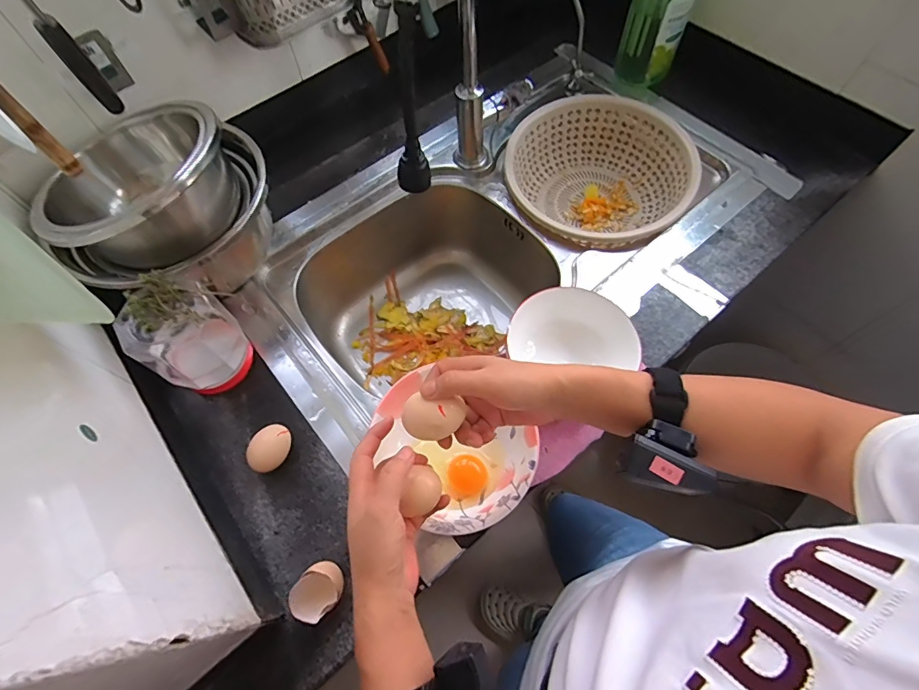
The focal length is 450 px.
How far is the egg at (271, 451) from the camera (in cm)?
51.7
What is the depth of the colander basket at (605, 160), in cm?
76.9
